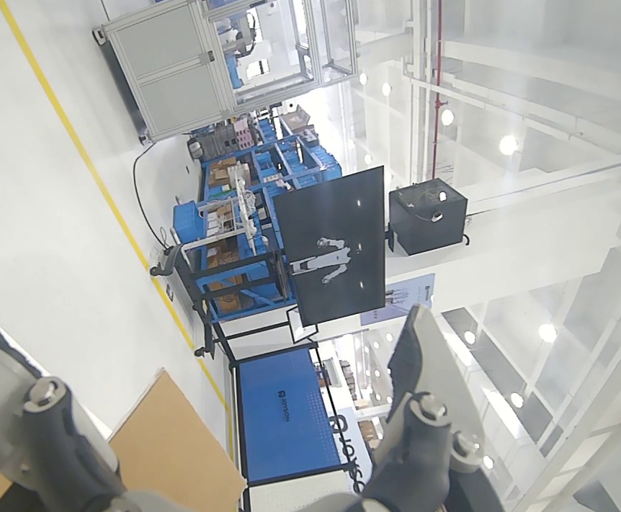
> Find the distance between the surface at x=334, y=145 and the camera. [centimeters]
656.4 cm, roughly.
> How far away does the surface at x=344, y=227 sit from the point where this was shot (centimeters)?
Looks like 277.4 cm.
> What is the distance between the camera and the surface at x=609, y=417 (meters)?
The surface at x=609, y=417 sits about 4.284 m away.
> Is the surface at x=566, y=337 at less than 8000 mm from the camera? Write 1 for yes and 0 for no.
1
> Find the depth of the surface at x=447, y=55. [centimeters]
About 527.4 cm from the camera.
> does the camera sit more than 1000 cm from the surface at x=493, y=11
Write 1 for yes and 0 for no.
0
